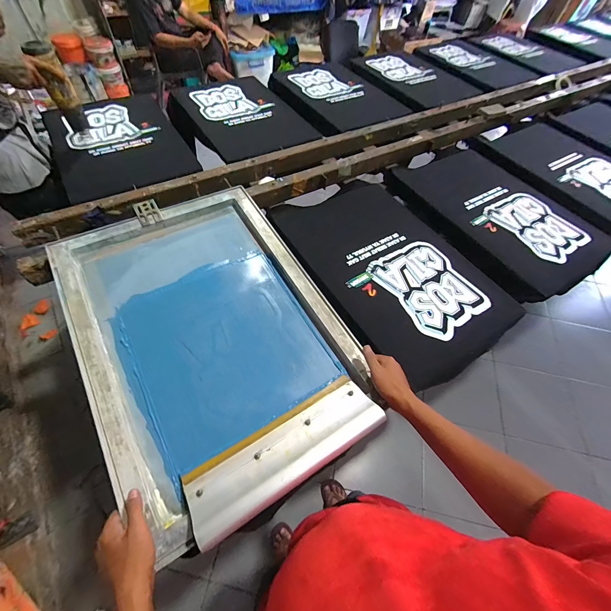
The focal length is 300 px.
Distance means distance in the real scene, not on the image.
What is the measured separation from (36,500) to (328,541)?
144.9 centimetres

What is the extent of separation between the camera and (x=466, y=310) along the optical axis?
751 mm

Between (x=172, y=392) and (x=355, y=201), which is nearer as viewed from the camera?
(x=172, y=392)

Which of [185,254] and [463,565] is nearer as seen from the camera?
[463,565]

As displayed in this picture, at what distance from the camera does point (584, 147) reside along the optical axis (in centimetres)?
122.1

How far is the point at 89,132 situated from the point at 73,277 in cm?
75.4

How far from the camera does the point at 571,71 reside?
5.336ft

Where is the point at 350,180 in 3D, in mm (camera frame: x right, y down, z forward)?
(157, -442, 1050)

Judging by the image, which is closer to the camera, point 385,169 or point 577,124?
point 385,169

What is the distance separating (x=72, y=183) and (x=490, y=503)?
127.8cm

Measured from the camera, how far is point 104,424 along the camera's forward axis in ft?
1.628

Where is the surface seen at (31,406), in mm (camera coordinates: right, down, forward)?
(-1319, 488, 1437)

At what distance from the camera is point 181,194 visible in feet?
2.945

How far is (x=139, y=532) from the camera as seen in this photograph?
0.391 metres

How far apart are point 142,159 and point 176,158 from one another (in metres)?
0.112

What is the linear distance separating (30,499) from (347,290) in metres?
1.504

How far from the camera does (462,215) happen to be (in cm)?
96.0

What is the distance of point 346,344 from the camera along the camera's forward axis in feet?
2.017

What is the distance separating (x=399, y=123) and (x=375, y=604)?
137.5 centimetres

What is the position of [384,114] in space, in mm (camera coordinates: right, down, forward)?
(362, -881, 1372)

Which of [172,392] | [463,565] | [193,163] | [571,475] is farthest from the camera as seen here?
[571,475]

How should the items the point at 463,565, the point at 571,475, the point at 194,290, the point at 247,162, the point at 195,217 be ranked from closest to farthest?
the point at 463,565, the point at 194,290, the point at 195,217, the point at 247,162, the point at 571,475

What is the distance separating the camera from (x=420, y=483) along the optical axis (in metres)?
1.300
